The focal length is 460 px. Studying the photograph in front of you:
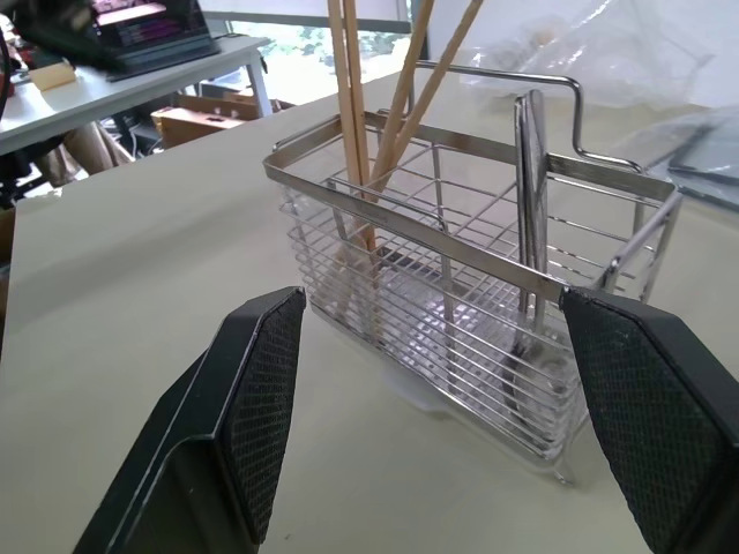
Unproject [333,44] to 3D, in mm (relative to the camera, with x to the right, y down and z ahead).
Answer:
(-19, -149, 290)

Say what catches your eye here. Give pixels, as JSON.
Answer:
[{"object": "spoon", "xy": [531, 207]}]

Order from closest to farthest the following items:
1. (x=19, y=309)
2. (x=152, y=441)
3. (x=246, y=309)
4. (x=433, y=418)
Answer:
(x=152, y=441)
(x=246, y=309)
(x=433, y=418)
(x=19, y=309)

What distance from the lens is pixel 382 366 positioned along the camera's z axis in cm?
31.0

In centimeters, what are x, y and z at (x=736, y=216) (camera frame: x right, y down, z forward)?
(32.2, -5.2, 38.8)

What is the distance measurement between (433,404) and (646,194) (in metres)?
0.164

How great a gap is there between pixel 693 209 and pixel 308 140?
356mm

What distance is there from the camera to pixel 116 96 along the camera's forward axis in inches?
43.44

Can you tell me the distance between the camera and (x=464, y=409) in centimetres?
26.3

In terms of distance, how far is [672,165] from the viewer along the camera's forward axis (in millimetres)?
451

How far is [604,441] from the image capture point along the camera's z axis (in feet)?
0.267

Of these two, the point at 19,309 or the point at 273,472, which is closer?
the point at 273,472

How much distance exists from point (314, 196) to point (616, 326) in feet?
0.647

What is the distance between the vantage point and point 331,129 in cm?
29.3

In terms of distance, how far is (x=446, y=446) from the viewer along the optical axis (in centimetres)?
26.0

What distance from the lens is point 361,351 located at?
1.060ft

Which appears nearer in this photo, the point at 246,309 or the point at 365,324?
the point at 246,309

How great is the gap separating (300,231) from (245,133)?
46.3cm
